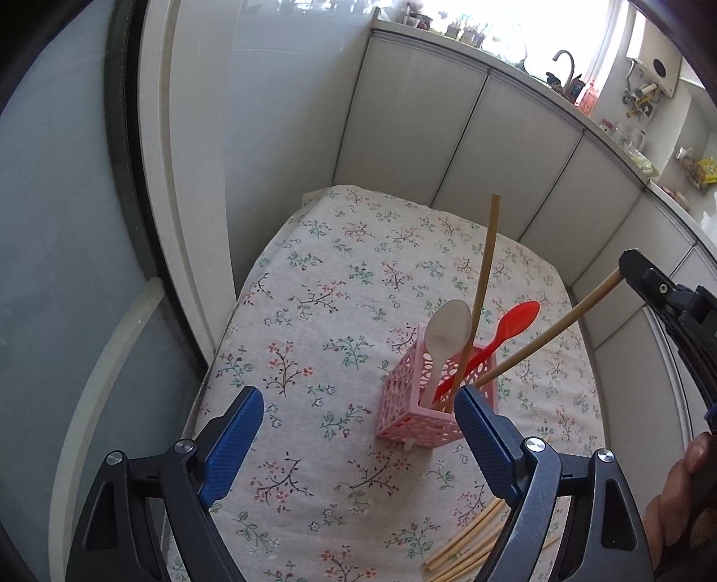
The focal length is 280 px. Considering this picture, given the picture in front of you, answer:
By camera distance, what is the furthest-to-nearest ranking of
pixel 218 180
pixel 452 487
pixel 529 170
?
pixel 529 170 > pixel 452 487 > pixel 218 180

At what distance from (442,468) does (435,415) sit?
121 mm

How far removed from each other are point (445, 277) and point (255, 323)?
30.6 centimetres

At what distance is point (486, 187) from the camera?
2.884 ft

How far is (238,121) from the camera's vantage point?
306 millimetres

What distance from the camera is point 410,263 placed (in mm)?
437

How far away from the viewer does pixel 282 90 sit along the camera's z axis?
14.43 inches

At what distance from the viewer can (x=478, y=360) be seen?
0.729 feet

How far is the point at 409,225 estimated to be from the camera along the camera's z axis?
506 mm

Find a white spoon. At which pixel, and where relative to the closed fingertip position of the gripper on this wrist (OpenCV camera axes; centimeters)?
(448, 334), offset (6.9, -2.0, 7.7)

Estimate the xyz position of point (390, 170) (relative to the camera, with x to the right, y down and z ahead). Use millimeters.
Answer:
(114, -542, 937)

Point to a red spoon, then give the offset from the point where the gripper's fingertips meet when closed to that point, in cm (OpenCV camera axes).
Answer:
(515, 320), offset (13.4, -3.0, 8.2)

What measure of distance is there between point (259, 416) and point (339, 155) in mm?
1053

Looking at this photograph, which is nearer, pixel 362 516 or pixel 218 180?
pixel 218 180

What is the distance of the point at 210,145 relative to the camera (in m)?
0.140

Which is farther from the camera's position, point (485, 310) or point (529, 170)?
point (529, 170)

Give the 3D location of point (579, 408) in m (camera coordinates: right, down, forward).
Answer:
(0.366, 0.158, 0.335)

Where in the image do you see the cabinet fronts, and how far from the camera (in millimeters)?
(493, 148), 760 millimeters

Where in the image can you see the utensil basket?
[437, 403]

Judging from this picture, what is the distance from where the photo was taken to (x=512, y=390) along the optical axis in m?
0.330

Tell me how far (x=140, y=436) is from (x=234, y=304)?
0.578 feet
